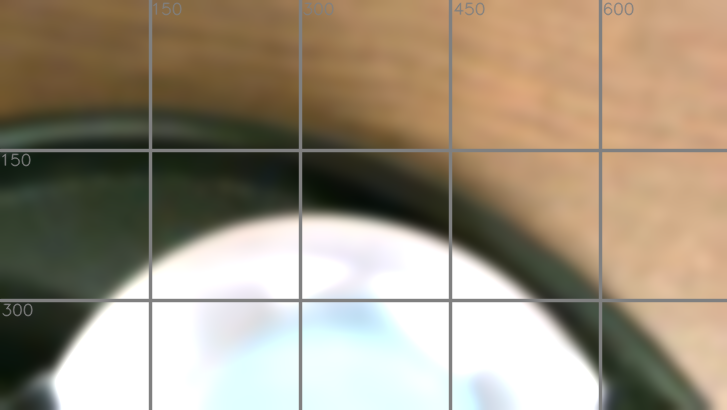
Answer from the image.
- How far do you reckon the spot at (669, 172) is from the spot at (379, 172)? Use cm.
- 8.6 centimetres
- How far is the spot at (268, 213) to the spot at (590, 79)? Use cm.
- 10.6 centimetres
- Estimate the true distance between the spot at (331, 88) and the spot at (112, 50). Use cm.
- 7.3 centimetres
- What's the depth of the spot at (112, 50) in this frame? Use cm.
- 17.4 centimetres
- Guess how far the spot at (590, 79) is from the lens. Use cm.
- 17.3 centimetres
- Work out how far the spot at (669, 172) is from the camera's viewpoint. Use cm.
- 17.1 centimetres
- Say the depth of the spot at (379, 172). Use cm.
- 16.5 centimetres
